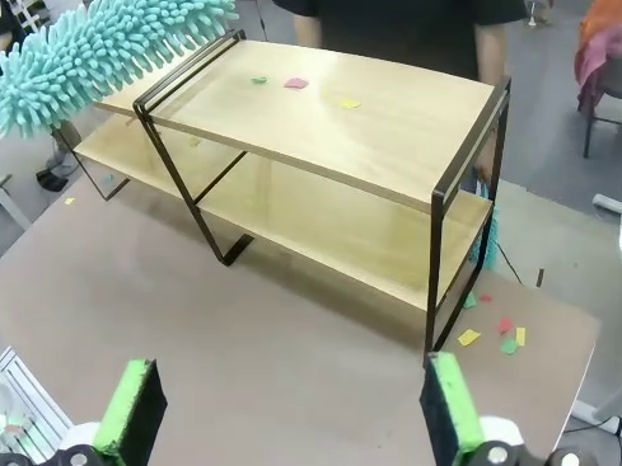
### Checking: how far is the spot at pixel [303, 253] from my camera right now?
602 millimetres

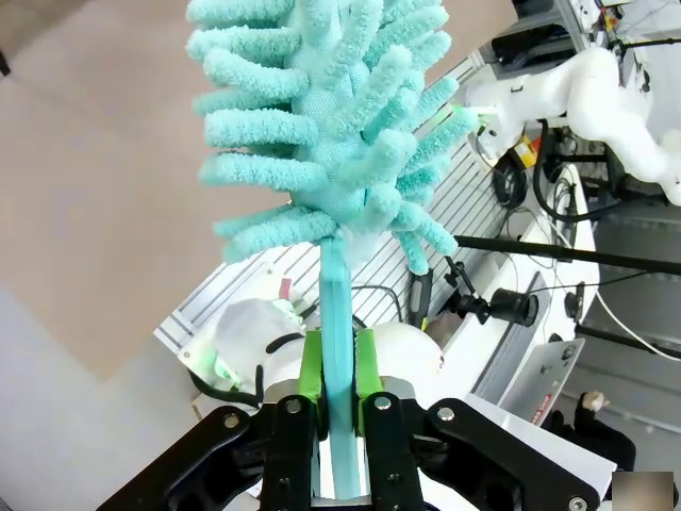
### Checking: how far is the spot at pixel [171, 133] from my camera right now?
445 millimetres

